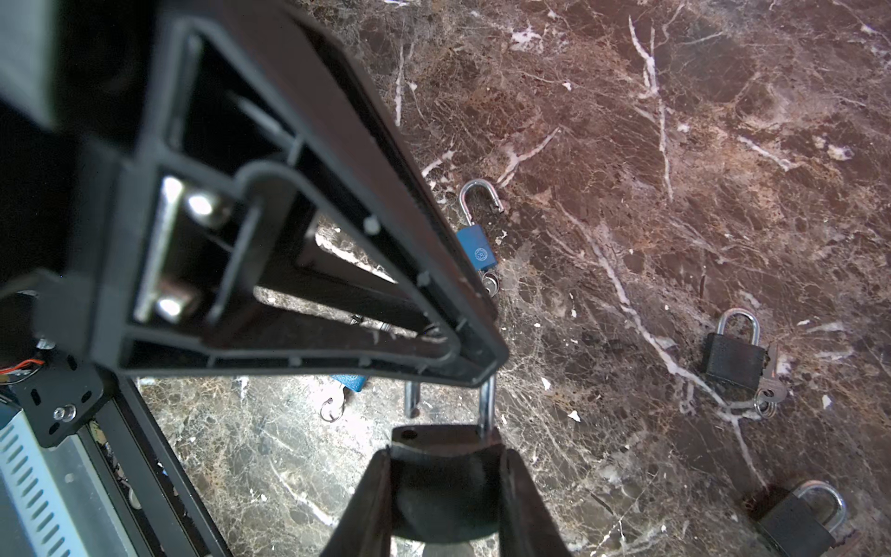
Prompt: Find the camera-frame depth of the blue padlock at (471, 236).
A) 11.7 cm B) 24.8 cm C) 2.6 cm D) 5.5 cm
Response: B

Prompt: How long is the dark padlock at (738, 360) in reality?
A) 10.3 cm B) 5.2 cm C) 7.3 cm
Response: B

